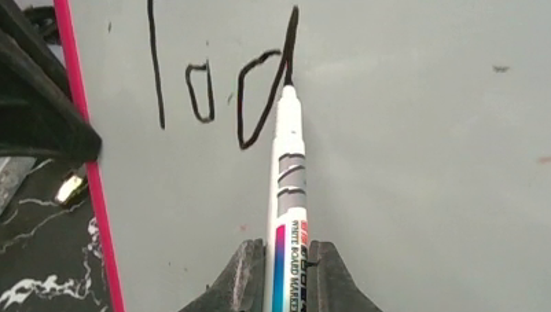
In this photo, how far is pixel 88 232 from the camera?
45.9cm

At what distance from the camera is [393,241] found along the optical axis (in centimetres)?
22.1

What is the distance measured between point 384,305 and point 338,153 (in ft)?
0.23

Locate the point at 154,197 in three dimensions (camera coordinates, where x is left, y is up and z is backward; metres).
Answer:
(0.051, -0.018, -0.260)

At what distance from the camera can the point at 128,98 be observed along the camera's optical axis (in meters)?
0.24

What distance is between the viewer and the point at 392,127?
199 millimetres

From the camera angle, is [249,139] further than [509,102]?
Yes

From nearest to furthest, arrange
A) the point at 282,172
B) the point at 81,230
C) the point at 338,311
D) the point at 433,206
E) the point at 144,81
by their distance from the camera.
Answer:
the point at 338,311 < the point at 282,172 < the point at 433,206 < the point at 144,81 < the point at 81,230

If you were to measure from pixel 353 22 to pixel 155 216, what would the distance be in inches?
5.09

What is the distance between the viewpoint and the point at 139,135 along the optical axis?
0.25 meters

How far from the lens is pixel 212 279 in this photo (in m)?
0.27

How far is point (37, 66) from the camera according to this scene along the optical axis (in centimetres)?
23.5

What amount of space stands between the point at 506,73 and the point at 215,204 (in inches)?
5.01

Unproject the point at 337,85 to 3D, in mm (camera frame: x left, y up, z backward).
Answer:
(-21, 23, -200)

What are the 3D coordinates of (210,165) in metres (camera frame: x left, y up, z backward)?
(0.025, -0.004, -0.239)

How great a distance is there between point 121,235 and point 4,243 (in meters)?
0.23

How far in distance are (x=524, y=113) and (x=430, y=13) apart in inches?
1.65

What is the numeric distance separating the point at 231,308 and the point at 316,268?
2.8 cm

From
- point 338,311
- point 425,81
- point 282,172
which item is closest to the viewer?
point 338,311

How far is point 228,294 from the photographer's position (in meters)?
0.10

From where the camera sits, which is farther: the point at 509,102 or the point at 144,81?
the point at 144,81

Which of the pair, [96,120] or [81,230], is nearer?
[96,120]

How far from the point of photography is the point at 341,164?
214 millimetres
